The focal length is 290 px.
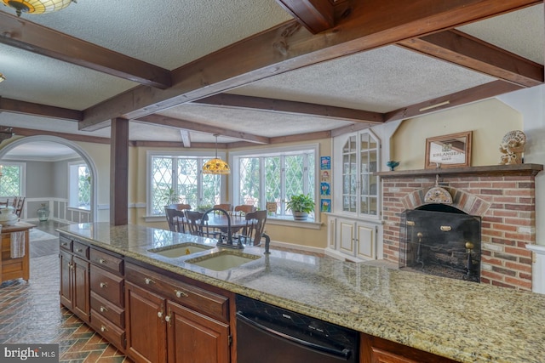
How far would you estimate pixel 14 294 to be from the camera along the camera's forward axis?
3.36m

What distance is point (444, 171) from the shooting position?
3055 mm

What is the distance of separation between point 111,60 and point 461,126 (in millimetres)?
3448

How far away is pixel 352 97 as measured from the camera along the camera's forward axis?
321 centimetres

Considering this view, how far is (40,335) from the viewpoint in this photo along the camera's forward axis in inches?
98.1

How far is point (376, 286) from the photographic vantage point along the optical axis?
1335 mm

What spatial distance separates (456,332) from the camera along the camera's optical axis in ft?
3.03

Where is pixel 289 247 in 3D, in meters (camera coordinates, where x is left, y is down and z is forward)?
(-0.35, 1.32, 5.67)

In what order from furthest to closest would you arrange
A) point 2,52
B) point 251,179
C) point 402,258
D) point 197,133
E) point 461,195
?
1. point 251,179
2. point 197,133
3. point 402,258
4. point 461,195
5. point 2,52

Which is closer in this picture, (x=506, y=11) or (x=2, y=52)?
(x=506, y=11)

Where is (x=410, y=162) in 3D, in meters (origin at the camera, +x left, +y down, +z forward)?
(-1.80, -0.24, 3.73)

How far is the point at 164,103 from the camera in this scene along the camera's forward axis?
2.69 meters

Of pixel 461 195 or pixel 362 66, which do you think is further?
pixel 461 195

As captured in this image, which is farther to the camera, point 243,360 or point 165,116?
point 165,116

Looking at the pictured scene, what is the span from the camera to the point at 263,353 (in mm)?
1285

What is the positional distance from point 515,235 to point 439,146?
3.93 feet

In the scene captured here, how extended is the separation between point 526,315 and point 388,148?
321 cm

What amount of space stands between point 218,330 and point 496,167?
9.01ft

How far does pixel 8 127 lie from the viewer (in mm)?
4430

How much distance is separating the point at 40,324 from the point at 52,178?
925 centimetres

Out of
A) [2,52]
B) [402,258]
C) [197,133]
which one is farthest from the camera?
[197,133]

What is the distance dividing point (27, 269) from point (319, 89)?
432cm

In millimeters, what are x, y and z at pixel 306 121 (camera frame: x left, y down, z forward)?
(-531, -941, 4520)
